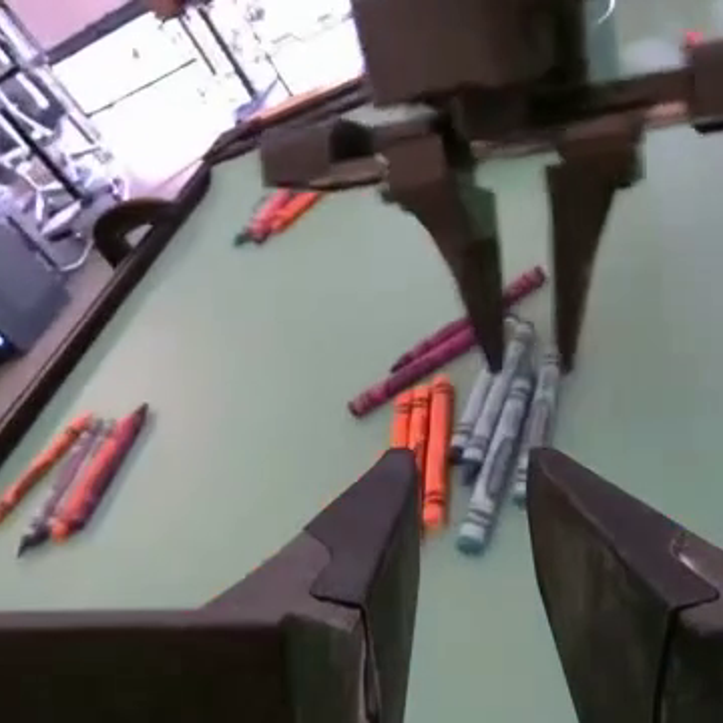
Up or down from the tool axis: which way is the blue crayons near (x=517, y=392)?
Down.
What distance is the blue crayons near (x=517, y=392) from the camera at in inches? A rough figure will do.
Around 11 in.
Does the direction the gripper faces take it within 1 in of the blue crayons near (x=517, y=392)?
Nope.
